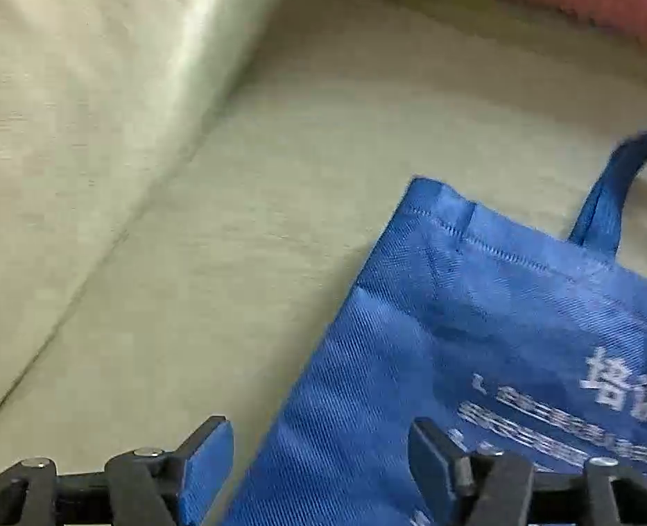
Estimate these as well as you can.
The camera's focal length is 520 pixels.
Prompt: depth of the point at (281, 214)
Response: 36cm

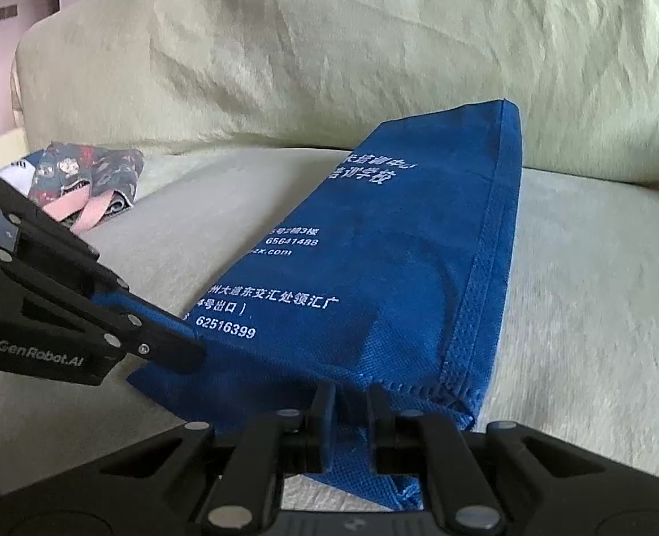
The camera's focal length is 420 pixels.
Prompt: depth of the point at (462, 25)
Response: 42cm

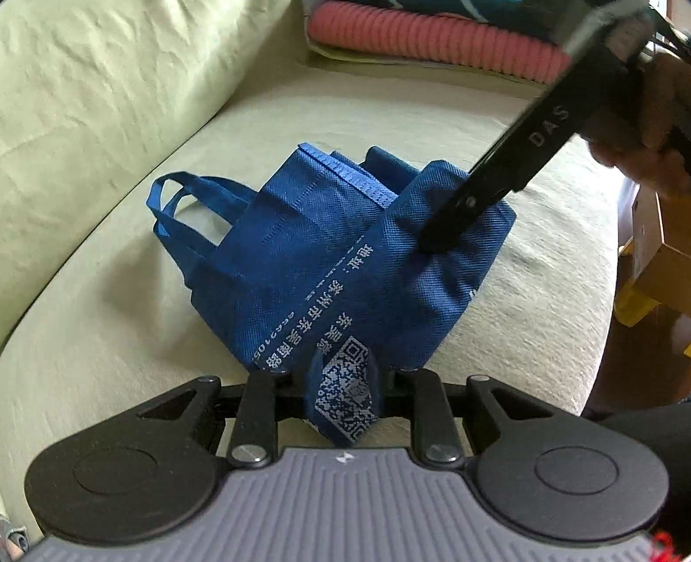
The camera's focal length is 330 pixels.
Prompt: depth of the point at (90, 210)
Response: 33cm

